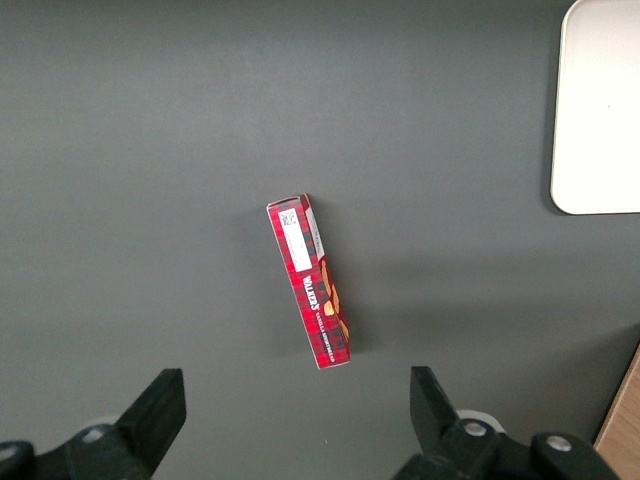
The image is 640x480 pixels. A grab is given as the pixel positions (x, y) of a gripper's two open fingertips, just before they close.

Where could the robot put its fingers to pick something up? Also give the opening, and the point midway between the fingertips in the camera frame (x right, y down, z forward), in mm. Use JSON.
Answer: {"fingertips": [[289, 286], [334, 274]], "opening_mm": 60, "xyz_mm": [-14, 44, 494]}

